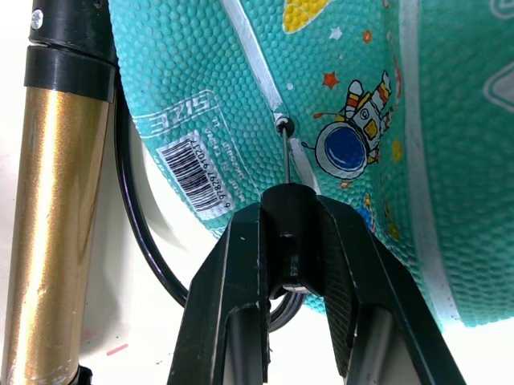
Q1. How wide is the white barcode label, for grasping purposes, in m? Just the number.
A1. 0.015

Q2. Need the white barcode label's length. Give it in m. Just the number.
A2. 0.031

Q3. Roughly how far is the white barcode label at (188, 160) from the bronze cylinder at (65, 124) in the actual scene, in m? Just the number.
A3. 0.051

